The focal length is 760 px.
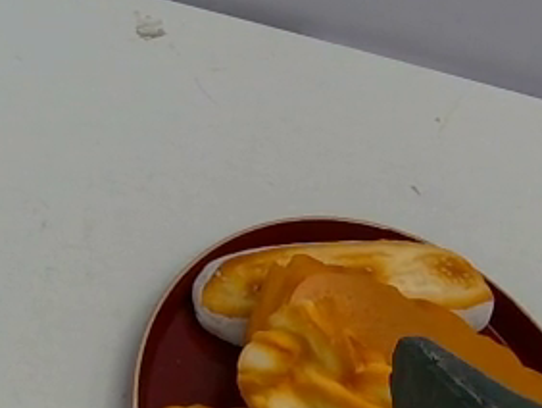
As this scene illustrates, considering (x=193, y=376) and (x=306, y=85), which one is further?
(x=306, y=85)

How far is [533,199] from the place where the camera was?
0.668 metres

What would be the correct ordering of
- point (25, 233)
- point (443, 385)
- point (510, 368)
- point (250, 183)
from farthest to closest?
1. point (250, 183)
2. point (25, 233)
3. point (510, 368)
4. point (443, 385)

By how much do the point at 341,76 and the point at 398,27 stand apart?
7.8 cm

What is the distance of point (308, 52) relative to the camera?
71.2 centimetres

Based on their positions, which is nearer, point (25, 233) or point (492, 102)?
point (25, 233)

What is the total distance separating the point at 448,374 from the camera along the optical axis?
120 mm

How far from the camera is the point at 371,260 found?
1.637ft

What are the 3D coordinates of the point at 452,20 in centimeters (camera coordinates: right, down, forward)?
(16.5, -16.7, 72.3)

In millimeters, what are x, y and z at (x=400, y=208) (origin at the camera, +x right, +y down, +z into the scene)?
(102, 5, 612)

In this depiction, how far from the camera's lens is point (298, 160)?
61.4 cm

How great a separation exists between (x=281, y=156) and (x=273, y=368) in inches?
9.97

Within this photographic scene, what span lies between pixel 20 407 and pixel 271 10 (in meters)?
0.448

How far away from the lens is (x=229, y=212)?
55.6cm

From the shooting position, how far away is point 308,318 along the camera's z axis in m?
0.393

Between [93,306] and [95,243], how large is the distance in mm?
51

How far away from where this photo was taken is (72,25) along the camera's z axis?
2.112 ft

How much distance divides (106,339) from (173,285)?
5.4 cm

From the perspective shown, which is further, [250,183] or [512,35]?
[512,35]

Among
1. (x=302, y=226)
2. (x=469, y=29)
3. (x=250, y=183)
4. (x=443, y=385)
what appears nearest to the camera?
(x=443, y=385)

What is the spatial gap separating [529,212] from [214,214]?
0.278 metres

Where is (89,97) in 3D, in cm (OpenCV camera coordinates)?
(-14.3, -8.4, 59.3)

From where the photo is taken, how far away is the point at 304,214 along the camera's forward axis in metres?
0.578
